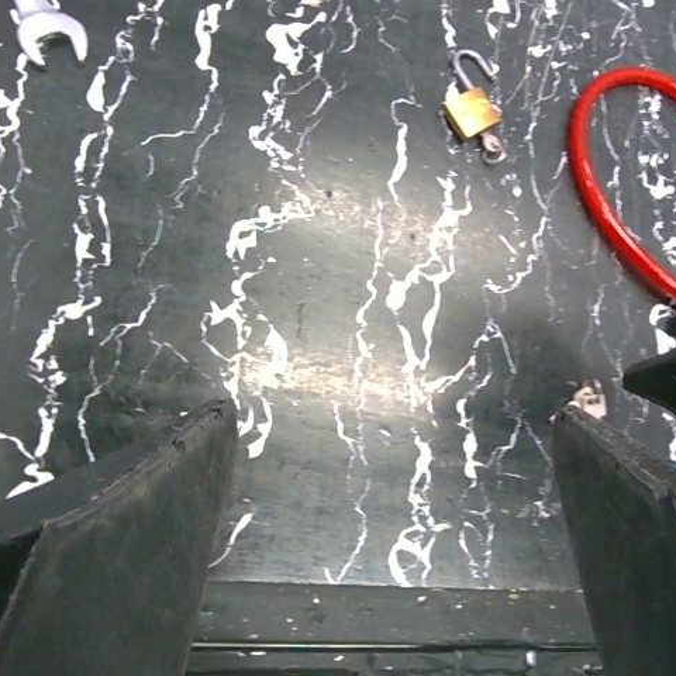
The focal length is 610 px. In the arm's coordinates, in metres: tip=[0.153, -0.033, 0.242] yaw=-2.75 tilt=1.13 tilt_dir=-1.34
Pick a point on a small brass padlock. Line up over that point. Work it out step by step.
Small brass padlock: at (472, 116)
Spot straight below the gripper: (270, 457)
Error right in the picture ≈ 0.130 m
Error up in the picture ≈ 0.248 m
Picture right, in the arm's axes = (cos(yaw), sin(yaw)) = (cos(-2.75), sin(-2.75)) = (-0.924, -0.382)
Picture up, in the arm's axes = (-sin(yaw), cos(yaw)) = (0.382, -0.924)
Move = error right × picture right + error up × picture up = 0.130 × (-0.924, -0.382) + 0.248 × (0.382, -0.924) = (-0.025, -0.279) m
Target = tip + move = (0.153, -0.033) + (-0.025, -0.279) = (0.128, -0.312) m
Length of the move = √((-0.025)² + (-0.279)²) = 0.280 m
Lined up already (within 0.02 m)? 0.280 ≥ 0.02, so no
